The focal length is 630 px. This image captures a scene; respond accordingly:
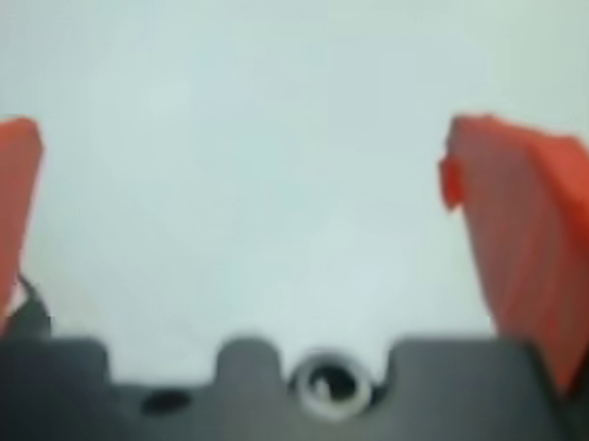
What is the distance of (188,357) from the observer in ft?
0.73

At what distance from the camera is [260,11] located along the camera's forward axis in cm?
38.7

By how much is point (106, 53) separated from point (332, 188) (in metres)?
0.16

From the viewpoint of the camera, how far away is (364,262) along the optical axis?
0.26 meters

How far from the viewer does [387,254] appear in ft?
0.86

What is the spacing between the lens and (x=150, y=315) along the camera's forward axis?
234 millimetres

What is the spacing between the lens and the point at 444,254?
26.3cm

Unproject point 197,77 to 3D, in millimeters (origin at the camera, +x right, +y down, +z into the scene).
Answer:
(-53, -79, 338)

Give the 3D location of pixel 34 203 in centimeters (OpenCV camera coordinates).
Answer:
(-11.4, -0.7, 26.8)

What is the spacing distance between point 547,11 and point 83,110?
292 mm

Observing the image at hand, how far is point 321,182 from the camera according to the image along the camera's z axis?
0.944 feet

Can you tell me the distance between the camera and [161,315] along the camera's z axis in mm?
234

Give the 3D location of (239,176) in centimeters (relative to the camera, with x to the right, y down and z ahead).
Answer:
(-2.5, -2.0, 28.7)

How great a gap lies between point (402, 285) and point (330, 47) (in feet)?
0.56

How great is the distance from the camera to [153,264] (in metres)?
0.25

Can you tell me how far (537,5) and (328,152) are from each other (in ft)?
0.67
